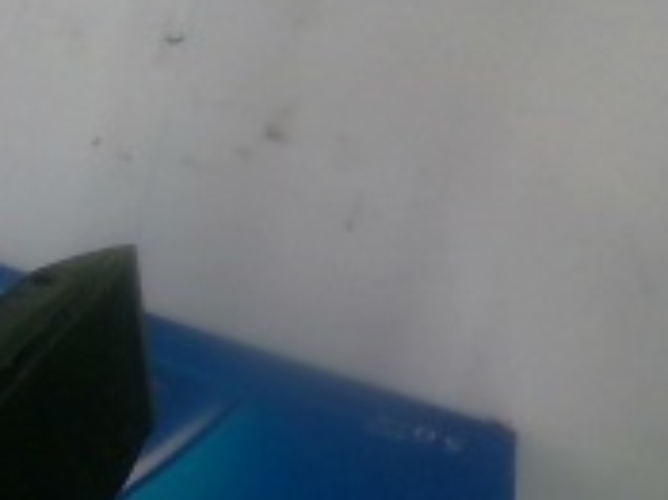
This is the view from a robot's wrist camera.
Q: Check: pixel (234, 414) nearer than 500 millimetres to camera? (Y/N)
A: Y
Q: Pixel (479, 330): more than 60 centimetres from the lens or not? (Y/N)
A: N
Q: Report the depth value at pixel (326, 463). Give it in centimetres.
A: The camera is 24.5 centimetres from pixel (326, 463).
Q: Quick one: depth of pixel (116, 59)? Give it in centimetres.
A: Roughly 30.7 centimetres from the viewpoint.
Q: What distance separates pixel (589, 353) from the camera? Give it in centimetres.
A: Roughly 29.0 centimetres.
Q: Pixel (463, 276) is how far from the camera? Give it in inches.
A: I'd say 11.6 inches.
